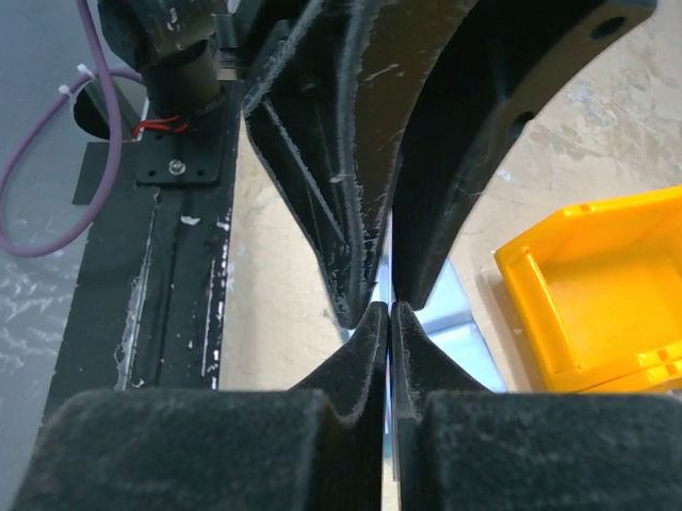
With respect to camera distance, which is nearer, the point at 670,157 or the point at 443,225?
the point at 443,225

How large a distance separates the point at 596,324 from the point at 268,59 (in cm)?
33.9

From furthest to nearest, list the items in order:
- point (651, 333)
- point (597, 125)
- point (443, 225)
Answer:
1. point (597, 125)
2. point (651, 333)
3. point (443, 225)

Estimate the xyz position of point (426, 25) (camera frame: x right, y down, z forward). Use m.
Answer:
(0.016, -0.043, 0.085)

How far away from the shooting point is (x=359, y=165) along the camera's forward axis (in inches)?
4.41

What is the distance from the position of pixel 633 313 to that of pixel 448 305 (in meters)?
0.159

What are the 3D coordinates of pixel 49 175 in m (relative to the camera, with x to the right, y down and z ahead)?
(-0.244, -0.068, 0.419)

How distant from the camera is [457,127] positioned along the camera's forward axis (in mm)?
126

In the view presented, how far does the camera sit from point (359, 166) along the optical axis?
0.112m

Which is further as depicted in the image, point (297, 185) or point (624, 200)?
point (624, 200)

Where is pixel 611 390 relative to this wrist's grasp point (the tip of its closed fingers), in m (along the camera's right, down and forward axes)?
(0.156, 0.068, 0.126)

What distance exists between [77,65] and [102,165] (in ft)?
0.426

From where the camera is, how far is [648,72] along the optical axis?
489 mm

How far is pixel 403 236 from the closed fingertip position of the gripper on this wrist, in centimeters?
2.6

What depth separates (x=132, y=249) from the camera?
1.267ft

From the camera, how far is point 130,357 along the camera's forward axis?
0.347 metres

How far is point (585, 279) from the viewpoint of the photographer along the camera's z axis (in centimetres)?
37.2

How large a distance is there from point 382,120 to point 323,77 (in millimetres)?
28

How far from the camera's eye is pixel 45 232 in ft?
1.294

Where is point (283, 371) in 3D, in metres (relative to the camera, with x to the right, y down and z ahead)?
(-0.041, 0.085, 0.347)

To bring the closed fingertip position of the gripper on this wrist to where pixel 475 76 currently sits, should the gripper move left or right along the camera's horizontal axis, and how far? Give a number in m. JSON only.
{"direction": "right", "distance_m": 0.019}

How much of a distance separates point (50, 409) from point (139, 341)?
67mm

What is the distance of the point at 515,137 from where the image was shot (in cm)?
12.9

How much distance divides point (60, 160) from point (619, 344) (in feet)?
1.620

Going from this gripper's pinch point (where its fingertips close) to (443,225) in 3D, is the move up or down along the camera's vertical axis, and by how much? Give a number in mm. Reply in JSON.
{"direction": "up", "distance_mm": 27}

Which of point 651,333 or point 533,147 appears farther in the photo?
point 533,147

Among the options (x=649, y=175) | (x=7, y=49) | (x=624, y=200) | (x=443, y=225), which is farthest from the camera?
(x=7, y=49)
